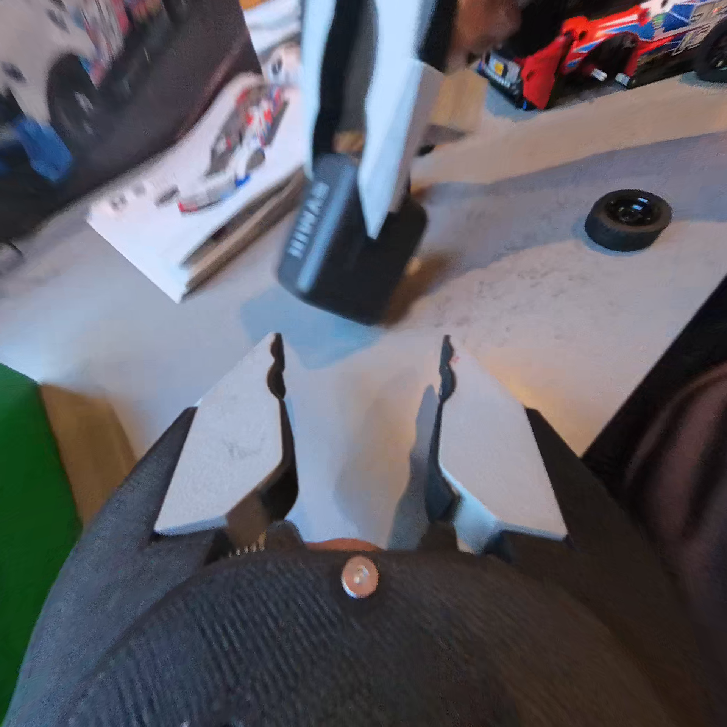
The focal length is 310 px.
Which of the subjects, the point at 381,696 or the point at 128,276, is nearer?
the point at 381,696

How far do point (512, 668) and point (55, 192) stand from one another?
499 millimetres

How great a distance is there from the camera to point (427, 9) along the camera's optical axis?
0.097m

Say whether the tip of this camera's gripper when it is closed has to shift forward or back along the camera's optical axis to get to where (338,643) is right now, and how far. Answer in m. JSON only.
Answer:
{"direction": "back", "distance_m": 0.109}

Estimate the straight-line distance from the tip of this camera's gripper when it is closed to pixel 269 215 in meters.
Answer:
0.176

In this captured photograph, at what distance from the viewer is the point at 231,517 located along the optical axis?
62mm

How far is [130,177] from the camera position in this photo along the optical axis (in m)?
0.347

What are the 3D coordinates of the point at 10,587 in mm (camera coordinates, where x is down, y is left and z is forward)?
(89, 141, 122)

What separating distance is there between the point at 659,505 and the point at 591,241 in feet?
0.582

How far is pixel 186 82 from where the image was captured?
0.335 m

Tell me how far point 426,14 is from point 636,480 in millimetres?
281

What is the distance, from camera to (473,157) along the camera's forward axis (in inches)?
10.58

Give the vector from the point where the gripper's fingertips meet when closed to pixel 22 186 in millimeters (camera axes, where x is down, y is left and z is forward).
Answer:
(-162, 342, 153)

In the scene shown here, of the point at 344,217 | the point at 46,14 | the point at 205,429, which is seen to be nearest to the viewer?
the point at 205,429

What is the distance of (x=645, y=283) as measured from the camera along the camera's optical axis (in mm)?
187

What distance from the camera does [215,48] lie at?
333 millimetres

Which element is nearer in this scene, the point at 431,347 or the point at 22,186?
the point at 431,347

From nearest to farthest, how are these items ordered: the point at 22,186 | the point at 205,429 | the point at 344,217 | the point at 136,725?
the point at 136,725
the point at 205,429
the point at 344,217
the point at 22,186

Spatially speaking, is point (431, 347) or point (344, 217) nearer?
point (344, 217)

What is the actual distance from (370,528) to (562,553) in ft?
0.364

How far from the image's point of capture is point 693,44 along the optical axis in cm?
26.6

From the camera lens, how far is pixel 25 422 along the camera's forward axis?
0.190 metres

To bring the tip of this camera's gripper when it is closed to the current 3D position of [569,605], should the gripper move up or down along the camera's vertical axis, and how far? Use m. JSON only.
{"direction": "down", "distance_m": 0.054}

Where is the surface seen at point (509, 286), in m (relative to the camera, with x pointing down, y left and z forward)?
(-0.051, -0.097, 0.202)

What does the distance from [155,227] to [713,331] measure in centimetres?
50.0

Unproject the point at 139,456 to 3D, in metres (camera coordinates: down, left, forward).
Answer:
(0.058, 0.140, 0.190)

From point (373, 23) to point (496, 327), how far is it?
0.163 metres
